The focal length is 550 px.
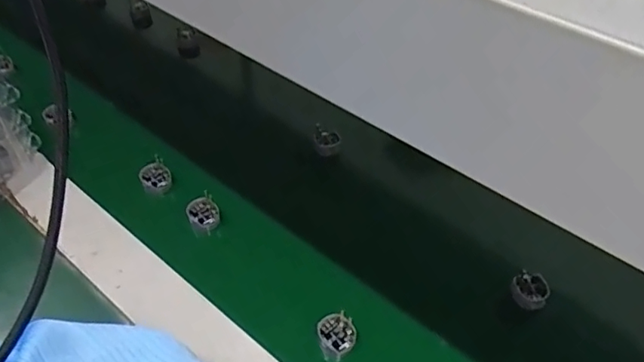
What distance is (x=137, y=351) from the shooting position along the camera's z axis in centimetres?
35.5

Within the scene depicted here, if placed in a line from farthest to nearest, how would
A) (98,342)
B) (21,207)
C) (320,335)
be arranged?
(21,207) > (320,335) > (98,342)

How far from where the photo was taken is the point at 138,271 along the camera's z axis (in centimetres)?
44.2

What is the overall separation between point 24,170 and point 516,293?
0.45 m

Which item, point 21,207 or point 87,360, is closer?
point 87,360

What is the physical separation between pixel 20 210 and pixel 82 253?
3.23 inches

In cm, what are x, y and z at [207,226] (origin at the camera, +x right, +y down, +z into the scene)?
(-9.9, 4.0, 47.9)

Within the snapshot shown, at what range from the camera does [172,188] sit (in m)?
0.51

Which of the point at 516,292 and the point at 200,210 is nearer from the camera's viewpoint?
the point at 516,292

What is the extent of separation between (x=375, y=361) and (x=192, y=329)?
0.457ft

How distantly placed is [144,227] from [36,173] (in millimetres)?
133

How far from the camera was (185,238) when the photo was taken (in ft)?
1.54

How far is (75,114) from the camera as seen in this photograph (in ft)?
1.96

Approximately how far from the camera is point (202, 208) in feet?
1.59

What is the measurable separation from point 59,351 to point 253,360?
0.429ft

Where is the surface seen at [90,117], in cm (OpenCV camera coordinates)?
(-25.9, -7.1, 61.3)

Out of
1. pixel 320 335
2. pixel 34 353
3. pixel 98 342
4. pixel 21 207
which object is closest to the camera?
pixel 34 353

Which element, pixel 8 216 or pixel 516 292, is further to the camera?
pixel 8 216

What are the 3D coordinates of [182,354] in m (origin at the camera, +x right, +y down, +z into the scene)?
(-0.094, 0.117, 0.371)

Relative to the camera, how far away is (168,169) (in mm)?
518

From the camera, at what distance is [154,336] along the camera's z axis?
1.218ft

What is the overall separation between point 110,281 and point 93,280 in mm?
18

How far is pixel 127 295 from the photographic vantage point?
43.3cm
